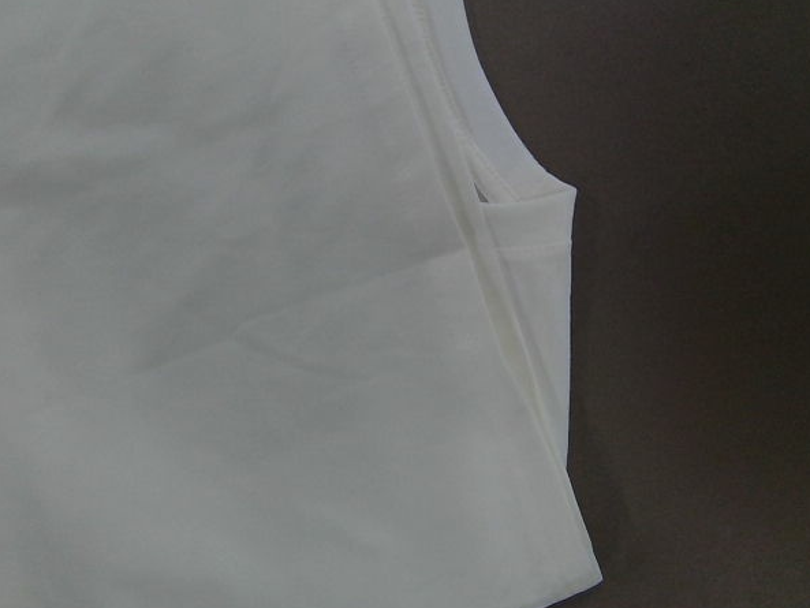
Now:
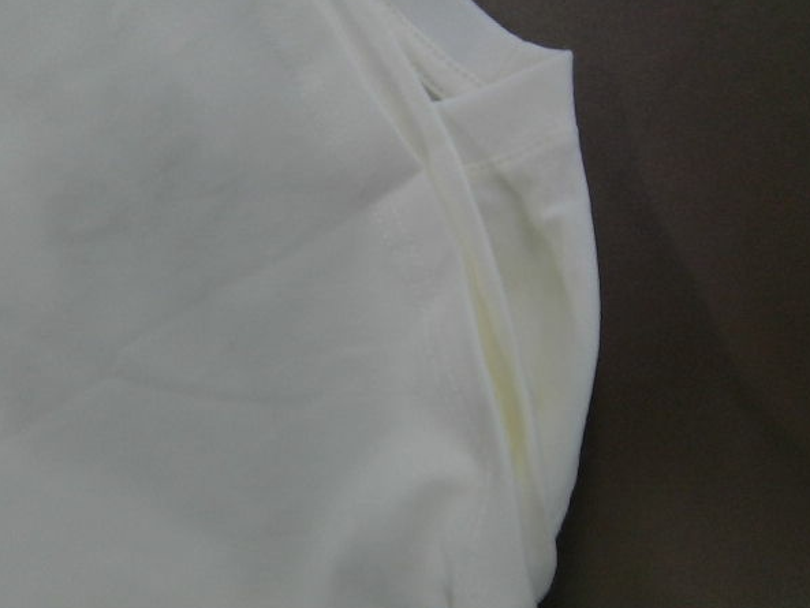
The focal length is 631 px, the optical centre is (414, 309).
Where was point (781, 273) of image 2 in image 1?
[682, 357]
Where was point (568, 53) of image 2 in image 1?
[574, 189]
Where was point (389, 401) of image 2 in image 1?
[417, 393]
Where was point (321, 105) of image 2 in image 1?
[406, 189]
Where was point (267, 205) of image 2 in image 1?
[358, 249]
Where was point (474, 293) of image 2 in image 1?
[485, 334]
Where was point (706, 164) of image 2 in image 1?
[649, 278]
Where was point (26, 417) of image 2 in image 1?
[167, 360]
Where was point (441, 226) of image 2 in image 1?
[472, 286]
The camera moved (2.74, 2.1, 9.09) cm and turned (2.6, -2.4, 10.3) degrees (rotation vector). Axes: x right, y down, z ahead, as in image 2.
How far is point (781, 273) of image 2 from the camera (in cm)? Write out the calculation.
In image 1: (682, 357)
Lens distortion: small
Without the rotation = (682, 357) rotated by (-2.6, 2.4, -10.3) degrees = (721, 335)
Disparity in y = 335 - 273 = 62 px
Pixels from centre = 335 - 309 = 26 px
Depth = (focal length × move down - pixels from centre × move ahead) / disparity = (631 × 2.1 - 26 × 9.09) / 62 = (1325.1 - 236.34) / 62 = 1088.76 / 62 = 17.6 cm
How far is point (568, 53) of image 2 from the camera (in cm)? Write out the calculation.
In image 1: (574, 189)
Lens distortion: small
Without the rotation = (574, 189) rotated by (-2.6, 2.4, -10.3) degrees = (579, 188)
Disparity in y = 188 - 53 = 135 px
Pixels from centre = 188 - 309 = -121 px
Depth = (focal length × move down - pixels from centre × move ahead) / disparity = (631 × 2.1 - (-121) × 9.09) / 135 = (1325.1 - (-1099.89)) / 135 = 2424.99 / 135 = 18.0 cm
